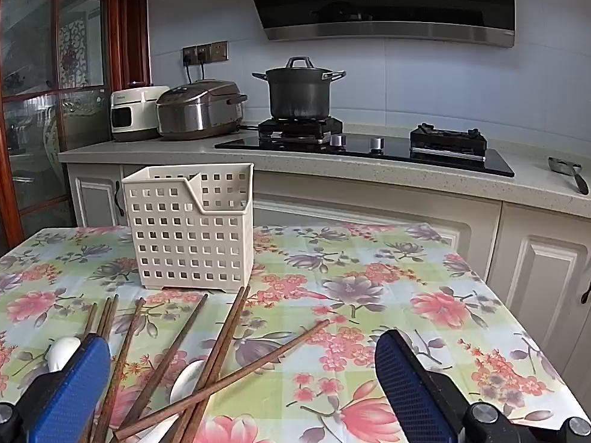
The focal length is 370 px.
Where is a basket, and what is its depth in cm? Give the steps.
Pixel: (189, 216)
Edges: (130, 228), (252, 228)
Apparent span = 252 − 130 = 122 px
Physical span ≈ 14.9 cm
Depth = focal length × physical span ÷ apparent span = 370 × 14.9 ÷ 122 = 45.2 cm
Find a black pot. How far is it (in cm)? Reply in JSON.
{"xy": [299, 89], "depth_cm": 101.1}
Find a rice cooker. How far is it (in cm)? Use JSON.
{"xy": [132, 105], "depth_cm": 137.7}
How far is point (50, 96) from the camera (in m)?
1.431
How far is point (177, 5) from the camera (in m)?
1.502
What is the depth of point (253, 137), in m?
1.204
